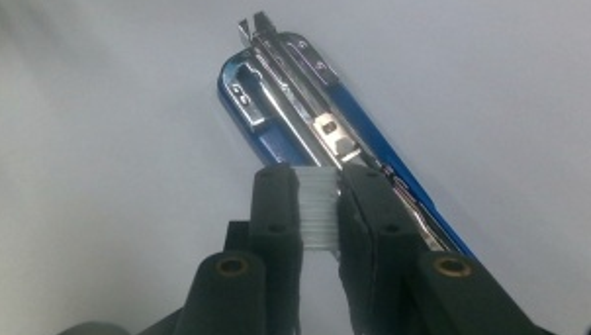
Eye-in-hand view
Need depth of the point at <163, 290> from the camera. (in centimeters)
=> 19.3 centimeters
Give the depth of the point at <513, 283> relative to the camera. (in centimeters)
=> 18.5 centimeters
how much farther is the point at <116, 6> compared to the point at <425, 265>
(in centimeters)
=> 21.0 centimeters
Please report the distance between the lens and the point at <249, 283>. (in centimeters)
=> 6.4 centimeters
Pick the nearer of the point at <529, 285> and the point at <53, 96>.
=> the point at <529, 285>
How far is the point at <513, 283> away from the point at <116, 6>? (in centimeters)
=> 28.2 centimeters
How distant is the point at <425, 265> from the point at <529, 285>? (in centimeters)
=> 14.2 centimeters
